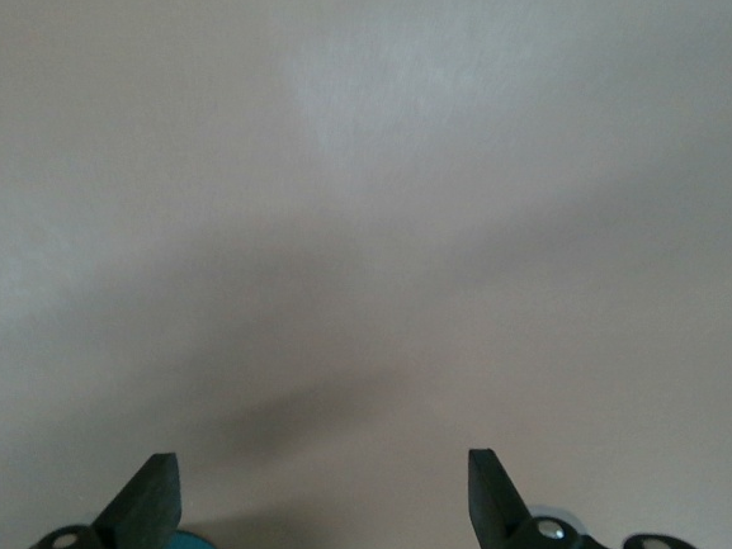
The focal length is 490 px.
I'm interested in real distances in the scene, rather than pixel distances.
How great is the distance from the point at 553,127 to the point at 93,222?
274 mm

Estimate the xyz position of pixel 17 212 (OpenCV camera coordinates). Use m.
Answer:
(-0.200, -0.036, 0.276)

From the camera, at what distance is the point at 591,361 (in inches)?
12.71

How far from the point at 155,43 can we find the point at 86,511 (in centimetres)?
29.7

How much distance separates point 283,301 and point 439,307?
0.10 meters

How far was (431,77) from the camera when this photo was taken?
0.912ft

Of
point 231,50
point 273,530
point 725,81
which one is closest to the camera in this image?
point 231,50

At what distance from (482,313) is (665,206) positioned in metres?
0.13

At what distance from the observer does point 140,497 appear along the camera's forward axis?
121 millimetres

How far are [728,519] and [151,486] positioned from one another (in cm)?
41.4

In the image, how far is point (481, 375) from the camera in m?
0.32

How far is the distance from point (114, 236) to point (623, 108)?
1.008 ft

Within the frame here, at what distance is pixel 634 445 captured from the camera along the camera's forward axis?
0.34 m

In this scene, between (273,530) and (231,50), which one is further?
(273,530)

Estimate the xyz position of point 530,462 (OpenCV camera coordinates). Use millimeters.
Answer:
(113, 129, 335)

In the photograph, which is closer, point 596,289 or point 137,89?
point 137,89

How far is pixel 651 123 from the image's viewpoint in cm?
29.3

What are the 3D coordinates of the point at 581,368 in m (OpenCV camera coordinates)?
(0.142, 0.062, 0.323)

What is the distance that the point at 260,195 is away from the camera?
0.933 ft

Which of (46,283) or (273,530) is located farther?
(273,530)

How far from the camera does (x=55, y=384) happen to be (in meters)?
0.30

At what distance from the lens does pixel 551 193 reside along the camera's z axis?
0.30 meters

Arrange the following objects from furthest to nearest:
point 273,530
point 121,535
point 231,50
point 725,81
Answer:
1. point 273,530
2. point 725,81
3. point 231,50
4. point 121,535
